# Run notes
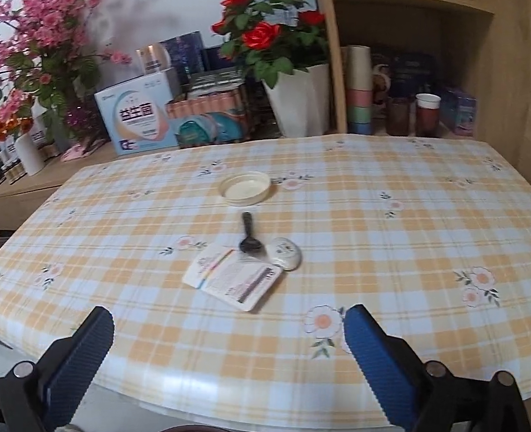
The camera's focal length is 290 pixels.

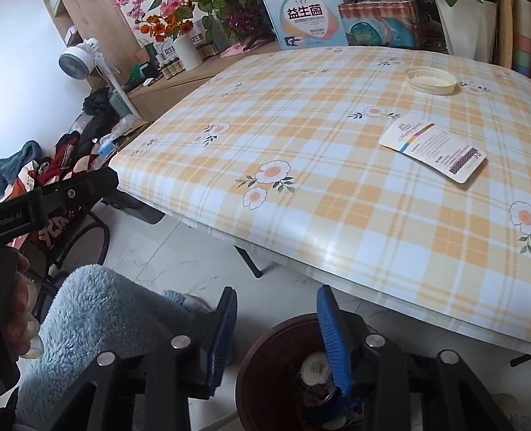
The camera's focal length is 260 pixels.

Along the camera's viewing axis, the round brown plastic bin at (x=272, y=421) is 33.5 centimeters out.
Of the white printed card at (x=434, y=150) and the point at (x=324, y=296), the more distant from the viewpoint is the white printed card at (x=434, y=150).
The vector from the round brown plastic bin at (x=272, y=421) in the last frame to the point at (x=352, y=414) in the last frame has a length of 18.6 centimeters.
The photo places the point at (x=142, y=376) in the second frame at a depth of 6.3 centimeters.
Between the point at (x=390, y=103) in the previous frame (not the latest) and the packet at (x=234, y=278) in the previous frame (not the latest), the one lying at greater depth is the point at (x=390, y=103) in the previous frame (not the latest).
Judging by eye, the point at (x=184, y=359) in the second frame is 7.0 centimeters from the camera.
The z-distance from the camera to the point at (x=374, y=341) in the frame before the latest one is 8.4 centimeters.
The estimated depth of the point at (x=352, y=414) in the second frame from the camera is 38.4 centimeters.
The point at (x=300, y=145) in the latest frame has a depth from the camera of 28.9 centimeters.
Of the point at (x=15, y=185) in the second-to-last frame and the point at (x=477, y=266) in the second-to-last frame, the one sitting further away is the point at (x=15, y=185) in the second-to-last frame.
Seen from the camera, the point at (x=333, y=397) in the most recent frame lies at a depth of 36.2 centimeters.
